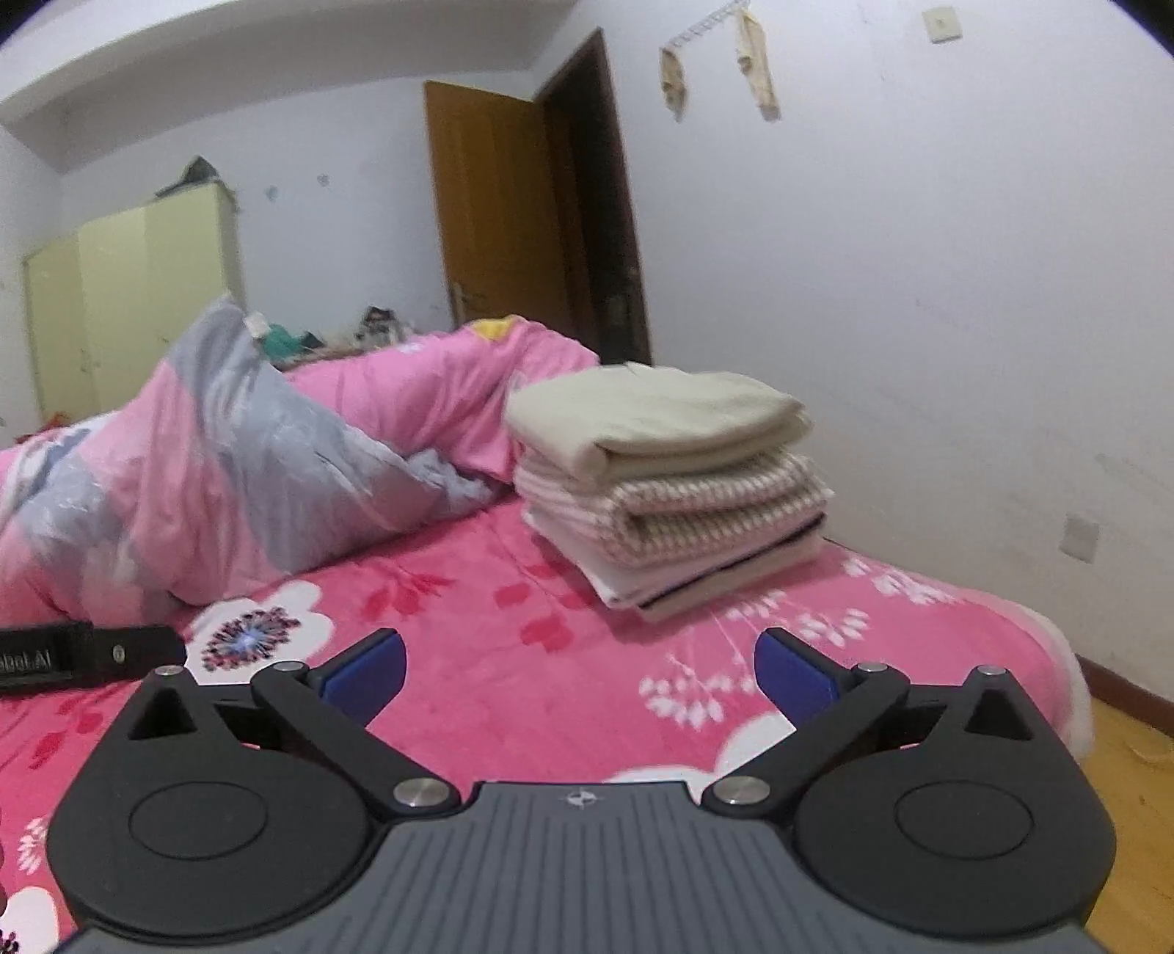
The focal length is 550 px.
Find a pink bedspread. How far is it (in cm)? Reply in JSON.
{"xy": [527, 680], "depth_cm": 43.2}
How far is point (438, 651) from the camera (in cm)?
49.4
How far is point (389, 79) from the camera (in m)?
1.999
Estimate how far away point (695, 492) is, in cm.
43.8
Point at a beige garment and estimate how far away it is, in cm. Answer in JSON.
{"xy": [617, 422], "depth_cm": 44.1}
